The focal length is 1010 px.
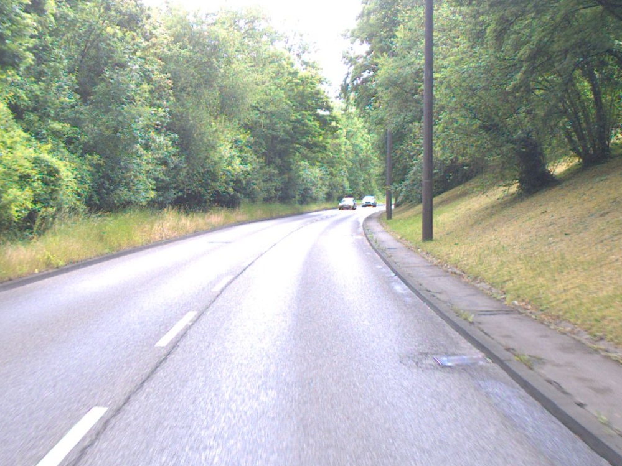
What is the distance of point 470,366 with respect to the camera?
9.46 meters

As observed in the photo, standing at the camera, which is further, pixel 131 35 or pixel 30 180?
pixel 131 35

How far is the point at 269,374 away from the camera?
8857mm

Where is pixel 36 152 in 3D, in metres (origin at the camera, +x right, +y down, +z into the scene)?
(-6.48, -1.80, 23.59)

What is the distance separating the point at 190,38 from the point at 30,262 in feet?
87.3

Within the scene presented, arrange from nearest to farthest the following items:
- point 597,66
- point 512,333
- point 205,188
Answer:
point 512,333
point 597,66
point 205,188

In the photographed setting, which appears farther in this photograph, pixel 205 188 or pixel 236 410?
pixel 205 188

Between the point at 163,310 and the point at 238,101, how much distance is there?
33.0 meters

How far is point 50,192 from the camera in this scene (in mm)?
23445

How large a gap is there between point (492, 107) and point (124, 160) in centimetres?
1168

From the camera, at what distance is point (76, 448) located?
243 inches

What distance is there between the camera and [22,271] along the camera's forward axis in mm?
17509

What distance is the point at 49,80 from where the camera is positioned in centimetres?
2679

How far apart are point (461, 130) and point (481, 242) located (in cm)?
757

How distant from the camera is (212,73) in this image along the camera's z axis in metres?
44.0

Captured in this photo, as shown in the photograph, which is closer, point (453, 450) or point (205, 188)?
point (453, 450)

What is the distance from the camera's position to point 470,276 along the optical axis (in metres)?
18.6

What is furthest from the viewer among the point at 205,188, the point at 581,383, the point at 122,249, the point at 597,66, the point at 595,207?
the point at 205,188

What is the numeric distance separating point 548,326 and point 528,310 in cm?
157

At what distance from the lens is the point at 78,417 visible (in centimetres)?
696

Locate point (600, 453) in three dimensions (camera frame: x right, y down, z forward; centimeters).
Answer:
(176, 127, 618)

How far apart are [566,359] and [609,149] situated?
85.0 feet

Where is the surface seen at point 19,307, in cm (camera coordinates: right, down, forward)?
(-404, 98, 1392)
